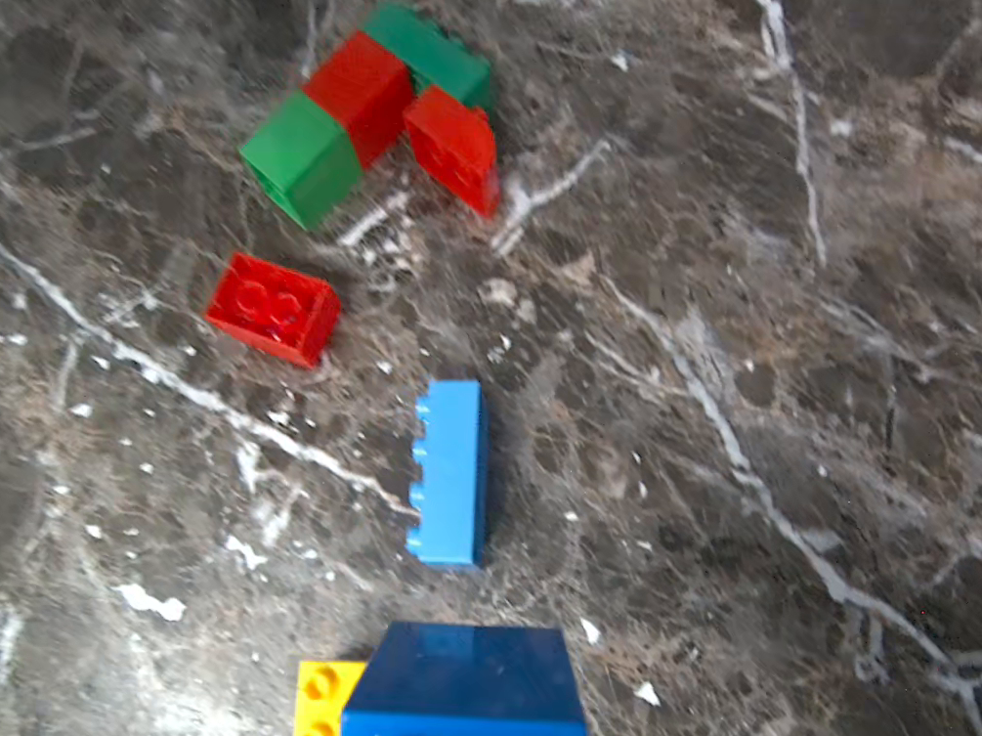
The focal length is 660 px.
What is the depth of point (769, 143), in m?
0.29
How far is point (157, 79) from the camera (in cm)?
35.3
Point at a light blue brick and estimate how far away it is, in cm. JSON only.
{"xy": [450, 476], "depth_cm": 24.0}
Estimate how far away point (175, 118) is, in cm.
34.4
